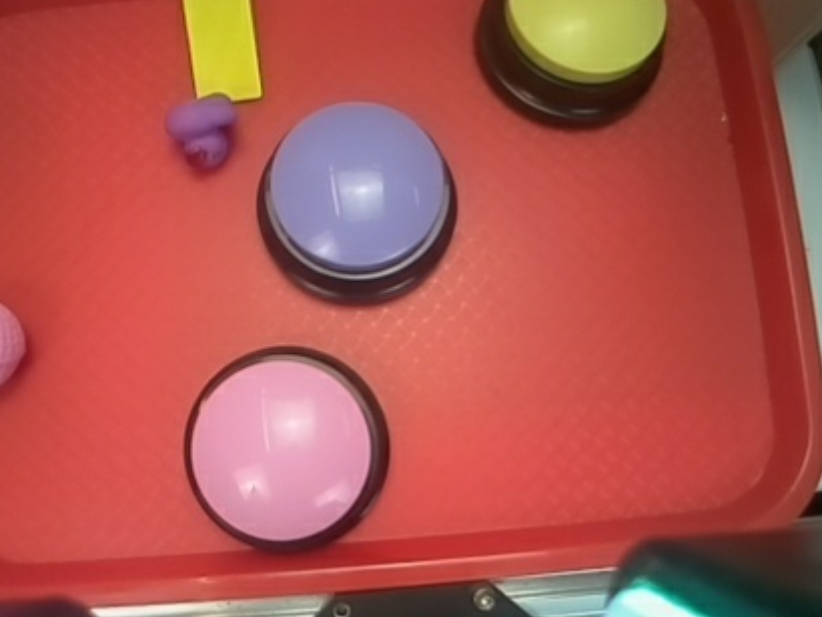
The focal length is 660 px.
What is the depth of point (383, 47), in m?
0.31
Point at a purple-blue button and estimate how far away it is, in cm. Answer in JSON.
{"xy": [357, 197], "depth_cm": 27.0}
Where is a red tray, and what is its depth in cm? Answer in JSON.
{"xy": [644, 375], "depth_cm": 29.7}
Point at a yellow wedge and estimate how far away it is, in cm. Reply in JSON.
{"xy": [217, 23], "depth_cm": 29.6}
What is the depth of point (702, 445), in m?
0.29
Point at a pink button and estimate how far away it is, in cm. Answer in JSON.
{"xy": [285, 447], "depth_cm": 25.9}
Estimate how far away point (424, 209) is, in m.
0.27
